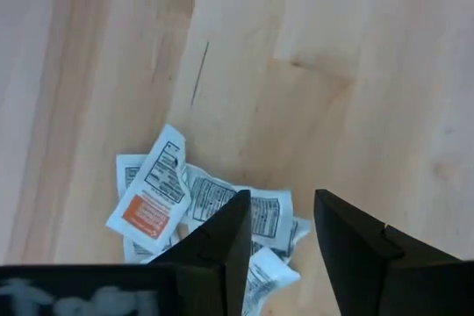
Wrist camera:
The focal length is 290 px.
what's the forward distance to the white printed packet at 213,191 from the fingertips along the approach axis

3.4 cm.

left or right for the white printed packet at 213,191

Should be left.

